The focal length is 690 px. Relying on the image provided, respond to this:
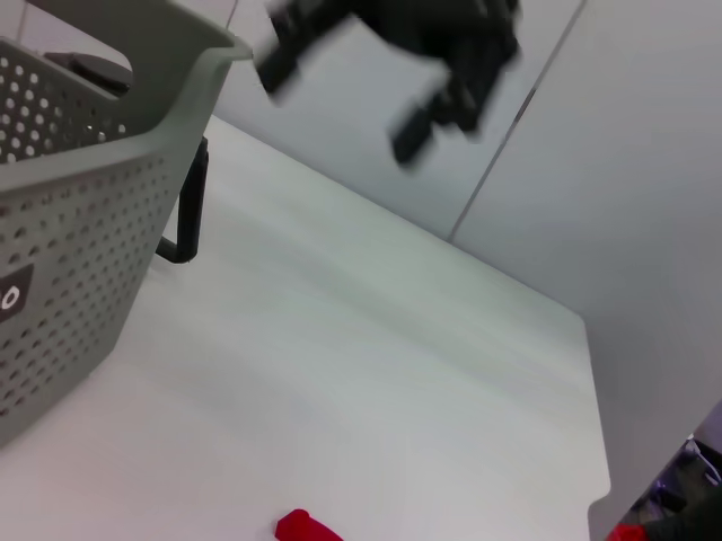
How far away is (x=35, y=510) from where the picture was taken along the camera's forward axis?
291mm

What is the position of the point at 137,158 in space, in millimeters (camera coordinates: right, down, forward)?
(-81, -44, 259)

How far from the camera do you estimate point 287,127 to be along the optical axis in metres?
0.94

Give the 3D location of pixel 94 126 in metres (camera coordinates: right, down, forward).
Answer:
(-0.148, -0.085, 0.395)

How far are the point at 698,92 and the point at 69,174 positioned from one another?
76.6cm

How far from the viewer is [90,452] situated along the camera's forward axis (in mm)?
331

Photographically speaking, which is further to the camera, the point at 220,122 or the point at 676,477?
the point at 676,477

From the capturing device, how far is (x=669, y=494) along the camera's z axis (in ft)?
6.95

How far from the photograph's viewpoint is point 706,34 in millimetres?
770

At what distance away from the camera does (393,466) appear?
1.405 ft

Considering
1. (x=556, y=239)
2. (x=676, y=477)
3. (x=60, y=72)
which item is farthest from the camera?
(x=676, y=477)

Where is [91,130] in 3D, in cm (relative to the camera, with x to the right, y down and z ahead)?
(-15.0, -8.4, 39.8)

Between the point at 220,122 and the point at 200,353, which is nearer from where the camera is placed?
the point at 200,353

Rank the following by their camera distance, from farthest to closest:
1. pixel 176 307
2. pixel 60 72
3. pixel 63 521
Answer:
pixel 176 307 > pixel 60 72 > pixel 63 521

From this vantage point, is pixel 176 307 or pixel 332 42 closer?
pixel 176 307

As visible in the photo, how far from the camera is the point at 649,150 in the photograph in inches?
32.30

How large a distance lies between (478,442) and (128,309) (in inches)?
10.54

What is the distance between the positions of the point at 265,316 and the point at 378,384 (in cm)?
9.9

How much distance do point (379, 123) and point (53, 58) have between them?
1.662ft

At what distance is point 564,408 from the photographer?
616mm

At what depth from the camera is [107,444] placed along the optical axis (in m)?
0.34

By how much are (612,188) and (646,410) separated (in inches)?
11.89

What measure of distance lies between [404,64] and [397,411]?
20.85 inches
